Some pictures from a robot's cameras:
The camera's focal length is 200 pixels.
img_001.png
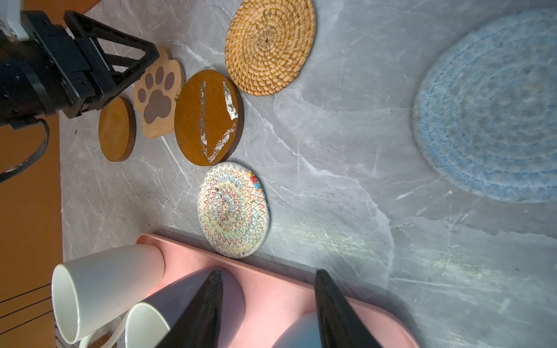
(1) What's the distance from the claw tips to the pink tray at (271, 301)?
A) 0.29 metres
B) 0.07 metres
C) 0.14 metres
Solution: C
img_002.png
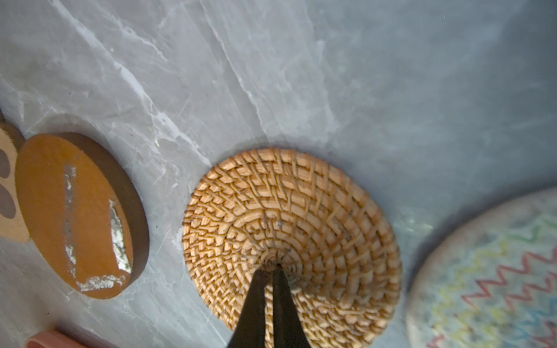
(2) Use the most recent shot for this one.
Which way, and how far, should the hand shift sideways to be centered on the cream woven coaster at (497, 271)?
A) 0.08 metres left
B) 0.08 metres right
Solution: B
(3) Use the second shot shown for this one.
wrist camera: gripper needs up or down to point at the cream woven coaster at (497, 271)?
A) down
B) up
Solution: B
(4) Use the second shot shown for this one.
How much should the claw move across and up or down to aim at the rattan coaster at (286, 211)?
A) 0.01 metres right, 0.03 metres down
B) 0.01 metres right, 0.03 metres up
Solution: B
